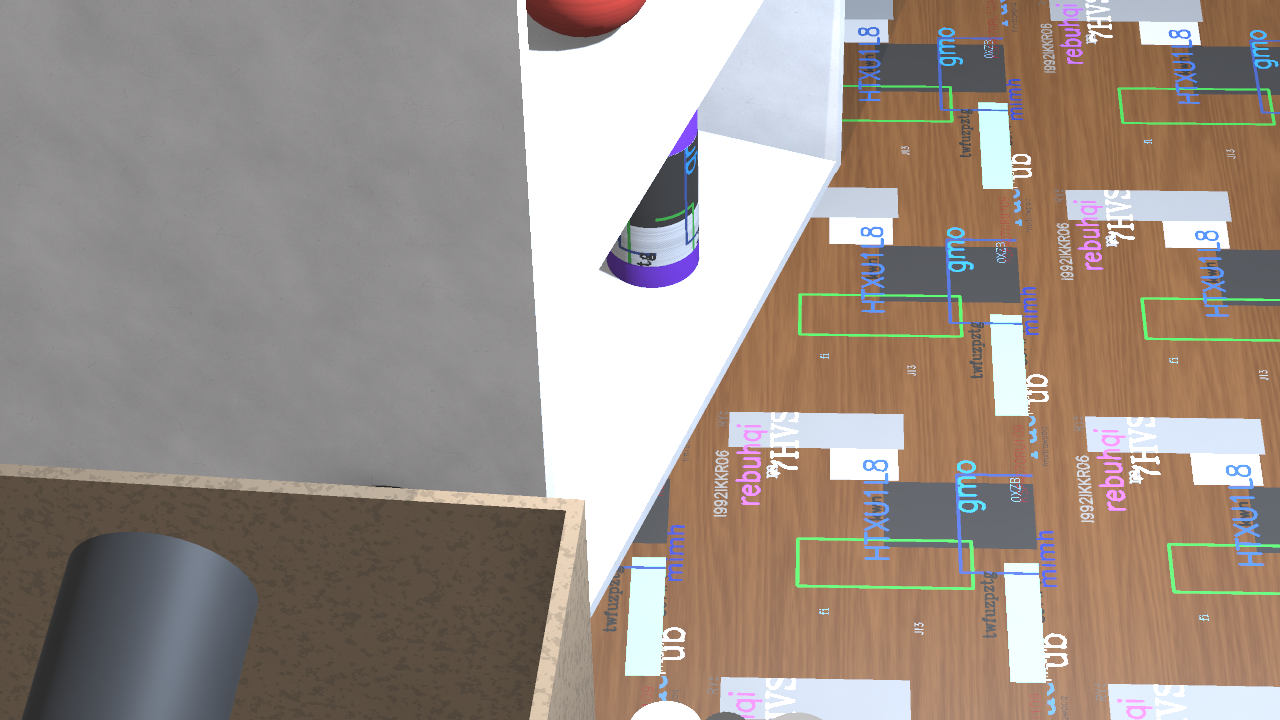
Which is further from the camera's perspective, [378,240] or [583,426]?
[583,426]

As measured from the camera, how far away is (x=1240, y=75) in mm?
1819

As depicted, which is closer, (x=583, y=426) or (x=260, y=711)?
(x=260, y=711)

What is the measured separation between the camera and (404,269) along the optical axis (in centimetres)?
134.9

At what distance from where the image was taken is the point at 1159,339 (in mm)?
1657

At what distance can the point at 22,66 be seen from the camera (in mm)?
1357

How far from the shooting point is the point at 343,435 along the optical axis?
1436mm

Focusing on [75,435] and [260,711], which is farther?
[75,435]

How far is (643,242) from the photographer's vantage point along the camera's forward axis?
1663 millimetres

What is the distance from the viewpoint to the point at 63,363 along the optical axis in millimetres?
1478

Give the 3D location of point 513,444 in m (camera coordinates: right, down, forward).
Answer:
(-0.055, 0.037, 1.396)

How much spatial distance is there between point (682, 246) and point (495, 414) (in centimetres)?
30.8

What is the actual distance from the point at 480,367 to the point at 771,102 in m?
0.427

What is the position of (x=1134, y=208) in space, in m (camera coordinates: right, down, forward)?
(0.269, -0.083, 1.735)

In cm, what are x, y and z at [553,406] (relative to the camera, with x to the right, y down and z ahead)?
(-4.4, 2.4, 161.8)

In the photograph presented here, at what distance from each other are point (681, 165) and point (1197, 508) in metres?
0.314

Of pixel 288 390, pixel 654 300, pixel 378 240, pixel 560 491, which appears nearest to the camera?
pixel 378 240

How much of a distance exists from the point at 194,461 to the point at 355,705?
0.609 feet

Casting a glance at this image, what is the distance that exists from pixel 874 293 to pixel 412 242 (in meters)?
0.415

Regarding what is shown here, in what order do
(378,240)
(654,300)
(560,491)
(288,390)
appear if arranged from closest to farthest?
(378,240), (288,390), (560,491), (654,300)

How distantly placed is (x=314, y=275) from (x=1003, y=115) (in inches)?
21.91

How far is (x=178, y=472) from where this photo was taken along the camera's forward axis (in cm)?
149.9

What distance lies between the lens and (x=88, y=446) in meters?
1.512
